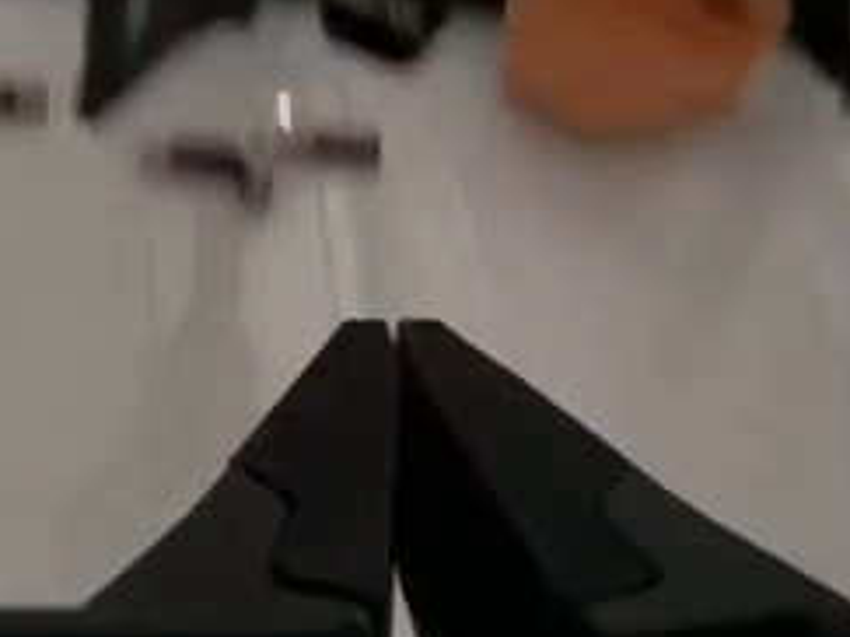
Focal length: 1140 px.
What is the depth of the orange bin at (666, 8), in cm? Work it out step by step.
Actual size ≈ 15.6 cm
Edge pixels: (505, 38), (778, 38)
Size in the image = 778 - 505 = 273 px
Depth = focal length * actual size / size in the image = 1140 * 15.6 / 273 = 65.1 cm
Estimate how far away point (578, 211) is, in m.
0.546
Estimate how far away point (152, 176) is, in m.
0.523
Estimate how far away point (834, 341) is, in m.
0.490
